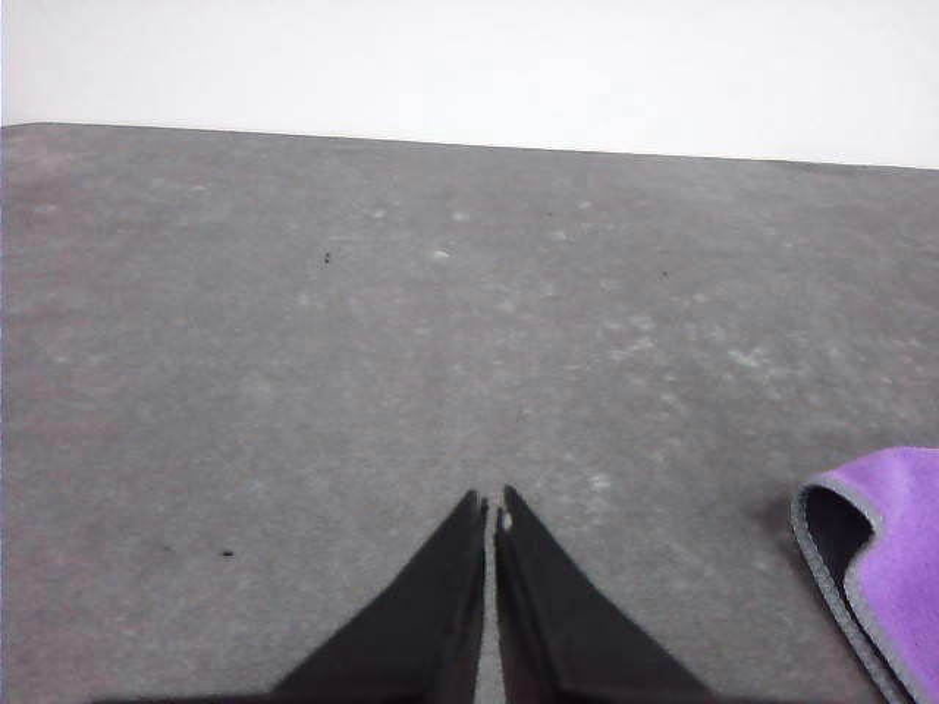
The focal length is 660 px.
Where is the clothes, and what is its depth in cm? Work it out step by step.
Pixel: (881, 565)
Opposite edges: (864, 456), (864, 668)
Apparent size = 668 - 456 = 212 px
Actual size: about 7.8 cm
Depth = focal length * actual size / apparent size = 660 * 7.8 / 212 = 24.3 cm
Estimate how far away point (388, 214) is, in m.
0.533
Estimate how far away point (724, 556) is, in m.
0.265
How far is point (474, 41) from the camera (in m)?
0.640
